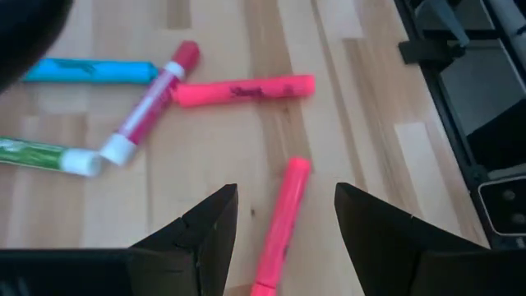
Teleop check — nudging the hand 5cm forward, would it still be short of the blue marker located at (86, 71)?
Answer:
yes
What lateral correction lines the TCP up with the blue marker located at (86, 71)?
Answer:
15.1cm left
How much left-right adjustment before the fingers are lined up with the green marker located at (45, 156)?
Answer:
16.2cm left
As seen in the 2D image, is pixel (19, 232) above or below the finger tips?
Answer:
below
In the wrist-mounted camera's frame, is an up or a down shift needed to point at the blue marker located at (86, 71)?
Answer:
up
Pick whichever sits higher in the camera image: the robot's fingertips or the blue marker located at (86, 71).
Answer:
the blue marker located at (86, 71)
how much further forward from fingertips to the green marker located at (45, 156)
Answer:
about 7.3cm
